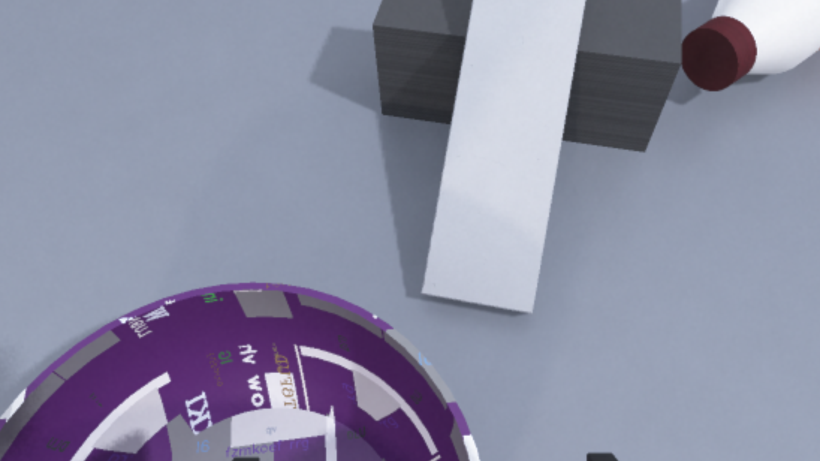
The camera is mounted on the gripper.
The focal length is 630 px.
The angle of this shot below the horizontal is 56°.
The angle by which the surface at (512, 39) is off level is 29°.
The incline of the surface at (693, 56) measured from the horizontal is 90°.
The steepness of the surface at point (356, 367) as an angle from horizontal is 67°.
